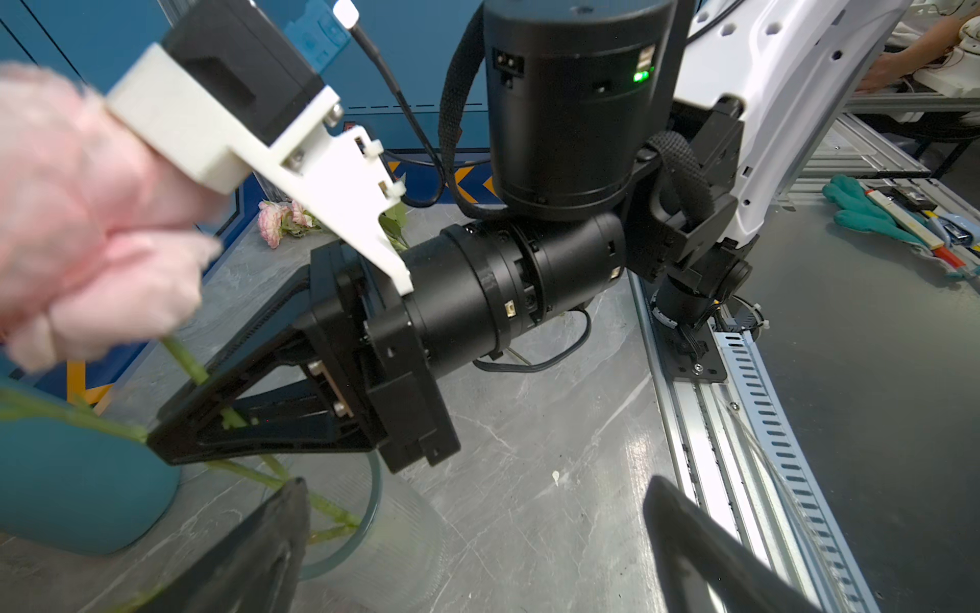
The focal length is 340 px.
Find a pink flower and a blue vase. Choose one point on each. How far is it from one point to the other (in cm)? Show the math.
Pink flower: pixel (273, 211), depth ~ 61.2 cm
Blue vase: pixel (87, 488), depth ~ 29.7 cm
Offset across the image ~ 30.1 cm
Depth offset = 61.2 - 29.7 = 31.5 cm
Total distance = sqrt(offset across the image**2 + depth offset**2) = sqrt(30.1**2 + 31.5**2) = 43.6 cm
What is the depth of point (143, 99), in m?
0.085
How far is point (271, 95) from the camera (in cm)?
9.2
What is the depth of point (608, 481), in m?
0.357
